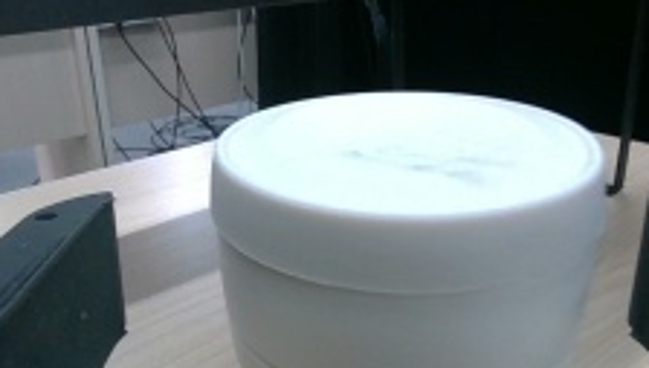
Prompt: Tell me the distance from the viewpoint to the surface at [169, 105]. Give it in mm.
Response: 1587 mm.

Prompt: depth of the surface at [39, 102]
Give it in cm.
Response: 138.5 cm.

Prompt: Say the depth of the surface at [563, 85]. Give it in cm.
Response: 111.2 cm.

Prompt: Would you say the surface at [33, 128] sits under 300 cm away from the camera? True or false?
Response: True.

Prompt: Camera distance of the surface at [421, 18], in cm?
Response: 130.8 cm.

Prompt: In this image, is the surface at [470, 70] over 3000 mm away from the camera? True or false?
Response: False.

